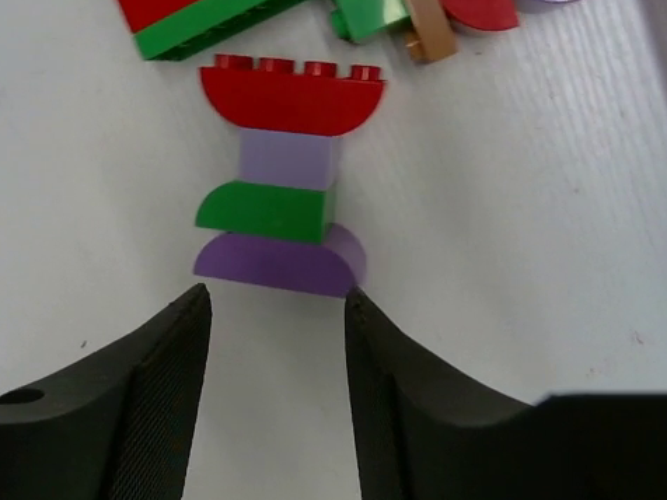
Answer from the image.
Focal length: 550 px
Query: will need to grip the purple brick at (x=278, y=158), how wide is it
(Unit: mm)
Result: roughly 18 millimetres
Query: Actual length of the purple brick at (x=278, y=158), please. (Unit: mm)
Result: roughly 34 millimetres
